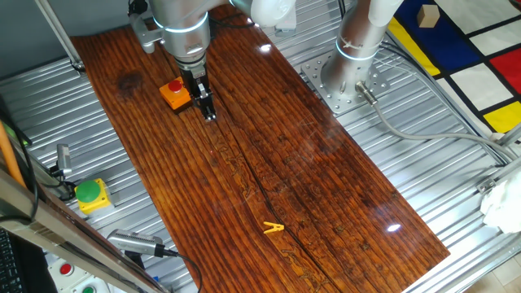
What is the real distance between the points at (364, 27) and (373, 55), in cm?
12.9
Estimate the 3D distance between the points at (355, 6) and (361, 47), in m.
0.119
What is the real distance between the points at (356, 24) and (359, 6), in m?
0.054
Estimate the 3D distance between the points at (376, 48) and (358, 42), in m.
0.068
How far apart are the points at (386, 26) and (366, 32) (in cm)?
5.5
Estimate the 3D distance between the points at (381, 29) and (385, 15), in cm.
5.3
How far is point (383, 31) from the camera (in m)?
0.997
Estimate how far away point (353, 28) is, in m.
0.995
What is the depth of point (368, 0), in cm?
89.4
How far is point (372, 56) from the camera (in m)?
1.079
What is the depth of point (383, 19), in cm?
94.6
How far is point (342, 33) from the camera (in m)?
1.050
